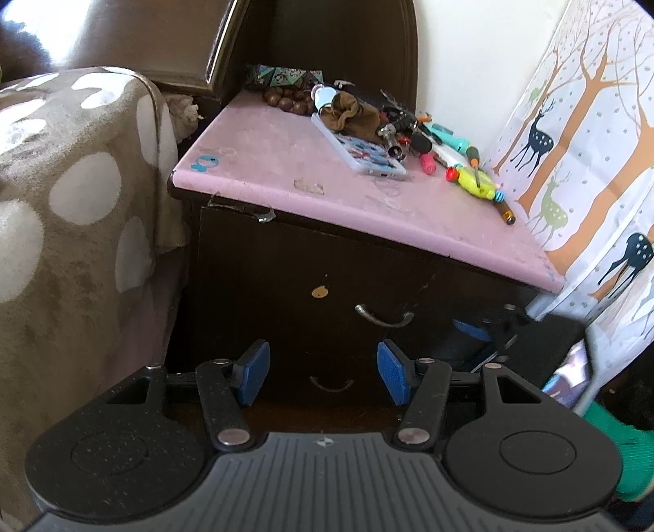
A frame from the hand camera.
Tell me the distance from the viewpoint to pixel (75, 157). approx. 0.161 m
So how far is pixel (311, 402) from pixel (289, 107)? approx. 0.517 m
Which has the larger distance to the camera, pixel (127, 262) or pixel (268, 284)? pixel (268, 284)
